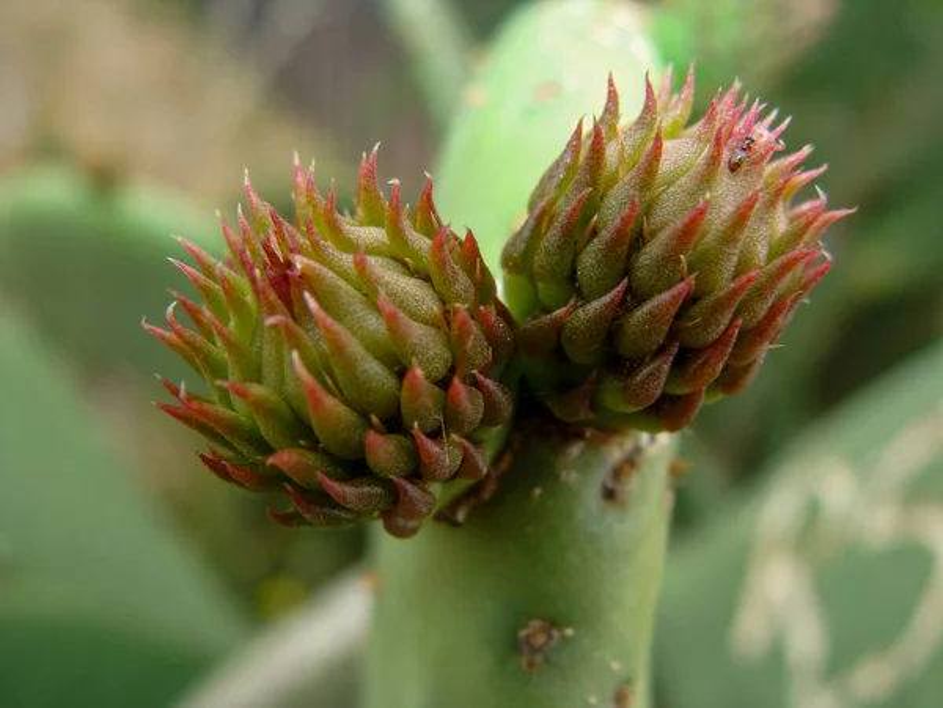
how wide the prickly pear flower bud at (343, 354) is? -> 2.2 centimeters
